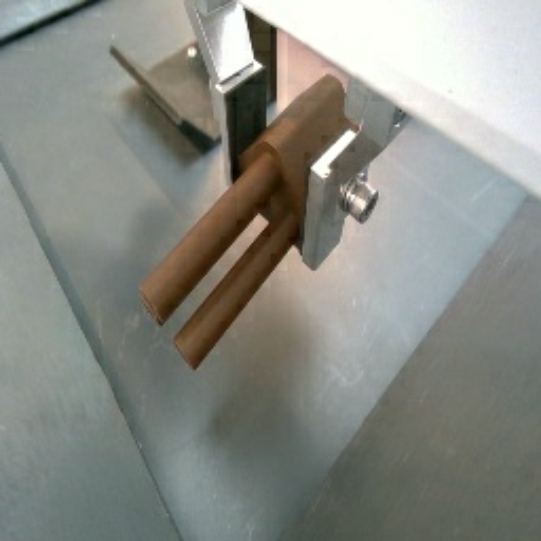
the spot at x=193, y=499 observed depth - 6.8 inches
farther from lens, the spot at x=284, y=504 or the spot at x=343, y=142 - the spot at x=284, y=504
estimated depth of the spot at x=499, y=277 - 7.7 inches
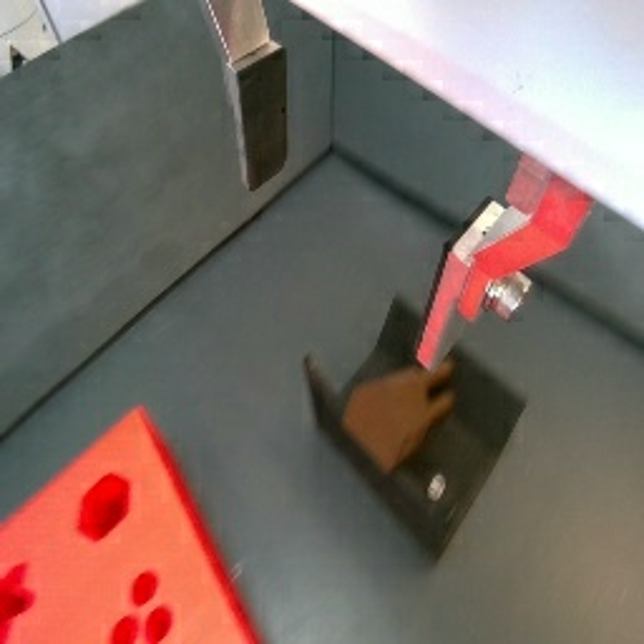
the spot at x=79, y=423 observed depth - 14.4 inches
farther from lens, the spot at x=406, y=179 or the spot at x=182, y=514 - the spot at x=406, y=179
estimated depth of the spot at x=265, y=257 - 17.4 inches
